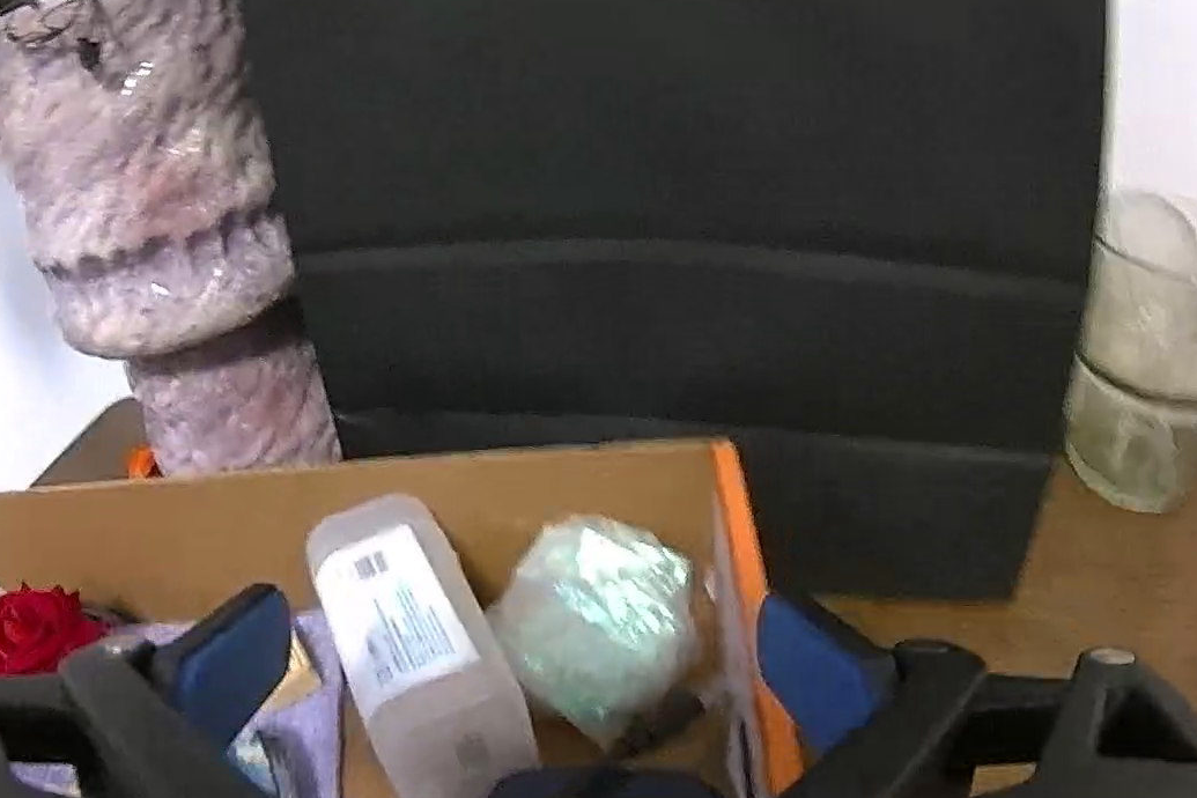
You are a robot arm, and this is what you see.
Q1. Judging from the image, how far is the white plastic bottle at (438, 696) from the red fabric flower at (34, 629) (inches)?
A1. 6

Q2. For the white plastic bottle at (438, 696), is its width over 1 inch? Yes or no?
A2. Yes.

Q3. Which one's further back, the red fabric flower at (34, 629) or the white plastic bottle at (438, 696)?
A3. red fabric flower

